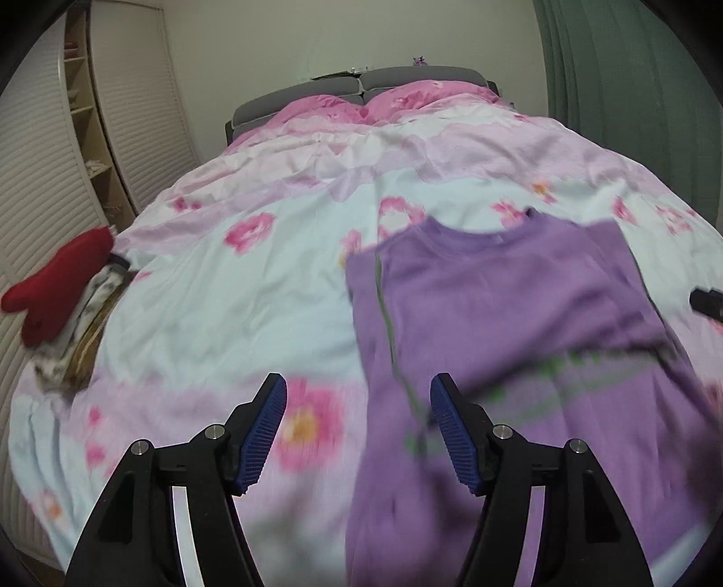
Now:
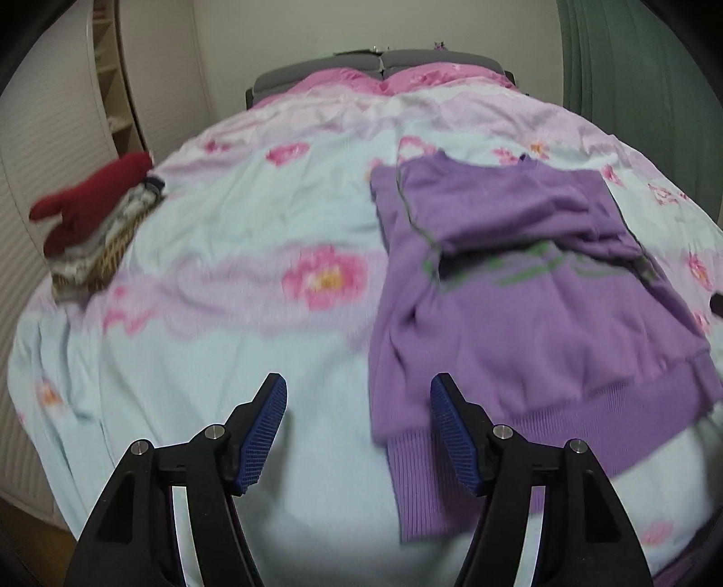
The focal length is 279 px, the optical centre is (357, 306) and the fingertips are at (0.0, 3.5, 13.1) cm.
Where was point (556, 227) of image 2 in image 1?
[573, 334]
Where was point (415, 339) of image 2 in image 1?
[394, 535]
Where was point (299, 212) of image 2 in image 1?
[264, 323]
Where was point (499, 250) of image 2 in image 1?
[504, 377]
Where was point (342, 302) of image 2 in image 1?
[317, 462]
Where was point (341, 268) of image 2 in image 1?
[315, 411]
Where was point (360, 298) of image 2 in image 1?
[337, 456]
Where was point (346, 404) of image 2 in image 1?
out of view
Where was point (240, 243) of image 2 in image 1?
[203, 363]
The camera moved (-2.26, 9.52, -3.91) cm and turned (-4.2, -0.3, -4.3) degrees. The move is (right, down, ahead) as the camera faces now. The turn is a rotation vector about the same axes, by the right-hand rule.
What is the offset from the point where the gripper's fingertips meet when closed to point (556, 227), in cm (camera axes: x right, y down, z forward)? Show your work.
Same point in image 1: (573, 334)
Lens distortion: too large to triangulate
Depth ~ 20.5 cm
Right of the camera ~ 18.8 cm
Down from the camera ~ -7.4 cm
Offset = (right, down, depth) - fingertips = (18.8, -7.4, 20.5) - (0.0, 3.5, 13.1) = (18.8, -10.9, 7.4) cm
Between the fingers? no
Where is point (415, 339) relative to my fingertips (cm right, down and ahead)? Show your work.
Same point in image 1: (394, 535)
Lens distortion: too large to triangulate
Depth ~ 15.8 cm
Right of the camera = (x - centre x) * depth / focal length = (415 - 357) * 15.8 / 279 = 3.3 cm
Down from the camera = (y - centre y) * depth / focal length = (339 - 306) * 15.8 / 279 = 1.9 cm
Offset = (right, down, depth) - fingertips = (3.3, 1.9, 15.8) - (0.0, 3.5, 13.1) = (3.3, -1.6, 2.7) cm
Between the fingers? no
